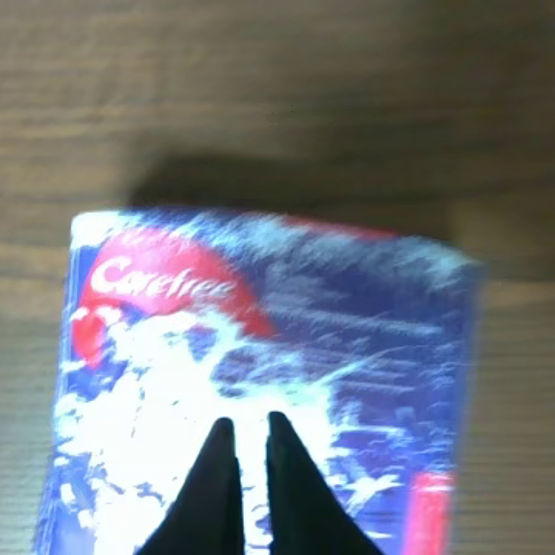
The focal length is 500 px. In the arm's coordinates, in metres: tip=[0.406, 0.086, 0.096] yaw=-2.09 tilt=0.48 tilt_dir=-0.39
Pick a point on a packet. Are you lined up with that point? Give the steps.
Packet: pixel (245, 315)
Going straight down, the gripper lands at: (248, 411)
Offset right in the image ≈ -0.001 m
Offset up in the image ≈ 0.026 m
Image right, in the arm's axes = (cos(yaw), sin(yaw)) = (cos(-2.09), sin(-2.09)) = (-0.496, -0.868)
Image up, in the arm's axes = (-sin(yaw), cos(yaw)) = (0.868, -0.496)
Move = offset right × image right + offset up × image up = -0.001 × (-0.496, -0.868) + 0.026 × (0.868, -0.496) = (0.023, -0.012) m
New position = tip + move = (0.406, 0.086) + (0.023, -0.012) = (0.429, 0.074) m
Length of the move = √(0.023² + (-0.012)²) = 0.026 m
Lined up (within 0.02 m)? 0.026 ≥ 0.02, so no
